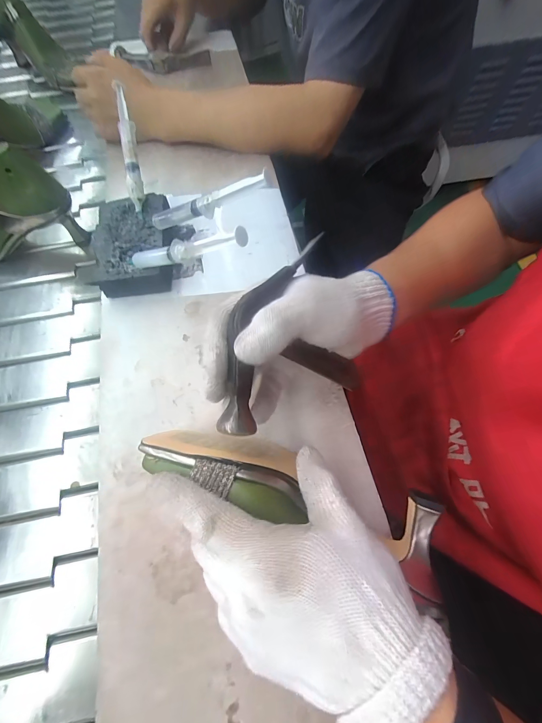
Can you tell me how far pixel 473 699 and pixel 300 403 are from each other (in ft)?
0.679

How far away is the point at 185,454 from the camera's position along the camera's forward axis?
8.07 inches

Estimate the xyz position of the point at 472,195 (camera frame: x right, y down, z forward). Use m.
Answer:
(0.219, -0.180, 0.316)

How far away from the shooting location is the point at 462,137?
1.153m

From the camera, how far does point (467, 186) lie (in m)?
1.327

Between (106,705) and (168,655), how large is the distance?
0.166 feet

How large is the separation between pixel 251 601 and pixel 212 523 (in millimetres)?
44

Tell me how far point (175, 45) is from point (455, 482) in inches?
36.86

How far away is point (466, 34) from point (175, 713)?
986 mm

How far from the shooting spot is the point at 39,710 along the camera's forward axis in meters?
0.251

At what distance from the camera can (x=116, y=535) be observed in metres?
0.256

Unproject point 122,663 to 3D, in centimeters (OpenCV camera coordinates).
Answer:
(-11.4, 23.2, 22.4)

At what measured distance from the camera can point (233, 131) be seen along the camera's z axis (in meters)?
0.456

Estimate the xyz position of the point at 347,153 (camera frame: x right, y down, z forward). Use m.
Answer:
(0.159, -0.432, 0.604)

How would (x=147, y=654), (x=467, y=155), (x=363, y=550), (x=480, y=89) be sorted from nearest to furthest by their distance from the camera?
1. (x=363, y=550)
2. (x=147, y=654)
3. (x=480, y=89)
4. (x=467, y=155)

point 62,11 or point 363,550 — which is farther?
point 62,11

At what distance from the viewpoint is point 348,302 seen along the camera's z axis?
21.1 centimetres

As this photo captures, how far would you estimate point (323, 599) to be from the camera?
5.82 inches

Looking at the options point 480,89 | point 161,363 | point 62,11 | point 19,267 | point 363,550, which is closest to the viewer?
point 363,550

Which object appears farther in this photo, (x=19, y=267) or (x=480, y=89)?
(x=480, y=89)

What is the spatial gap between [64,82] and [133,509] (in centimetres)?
84.5

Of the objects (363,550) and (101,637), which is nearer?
(363,550)

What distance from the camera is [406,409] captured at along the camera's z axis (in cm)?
42.1
